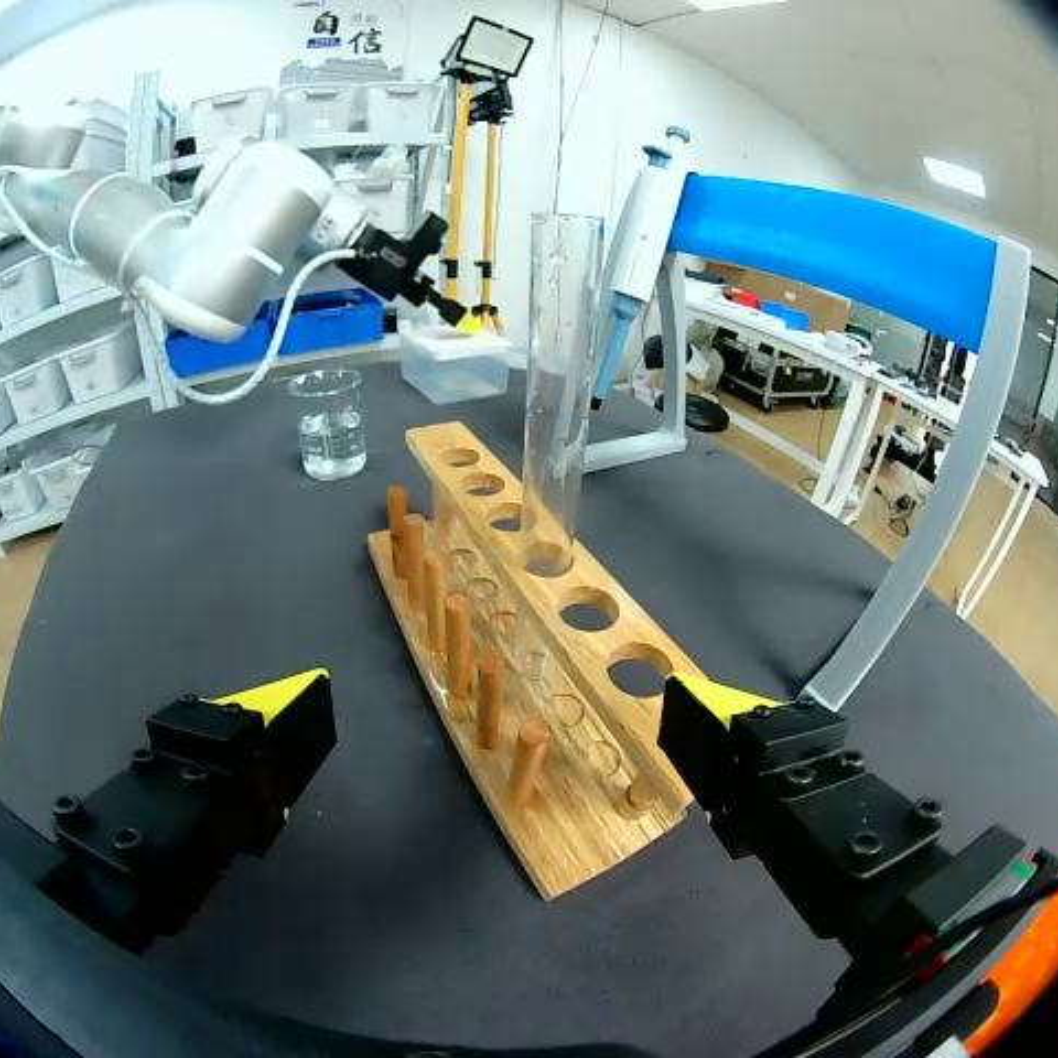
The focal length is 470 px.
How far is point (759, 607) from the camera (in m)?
0.272
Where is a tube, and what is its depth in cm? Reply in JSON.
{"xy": [567, 243], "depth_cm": 10.5}
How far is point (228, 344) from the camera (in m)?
1.376
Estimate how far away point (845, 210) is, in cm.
16.4
